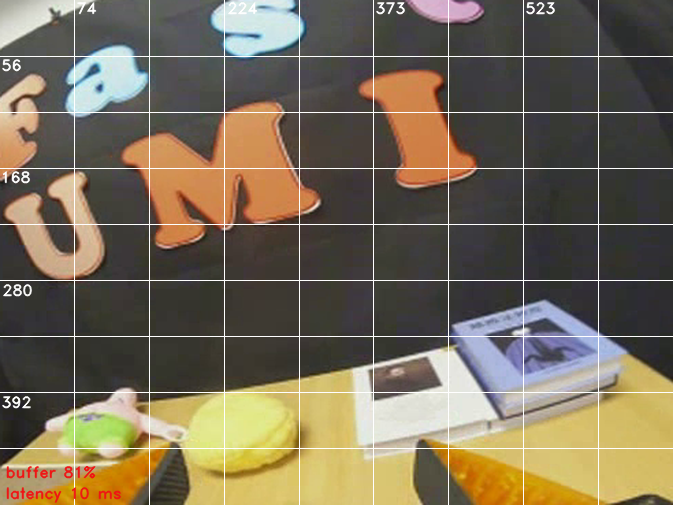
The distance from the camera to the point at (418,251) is 90.5 centimetres.
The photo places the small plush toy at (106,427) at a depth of 60.3 centimetres.
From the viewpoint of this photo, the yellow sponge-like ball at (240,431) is 50.7 centimetres away.
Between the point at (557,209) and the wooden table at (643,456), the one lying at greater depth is the point at (557,209).
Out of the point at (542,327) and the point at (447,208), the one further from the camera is the point at (447,208).
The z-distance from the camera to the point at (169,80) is 86.7 centimetres.
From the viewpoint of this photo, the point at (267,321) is 93.9 centimetres away.
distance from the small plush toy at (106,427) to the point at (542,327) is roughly 70.0 centimetres
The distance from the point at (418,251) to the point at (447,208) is 11.6 centimetres.
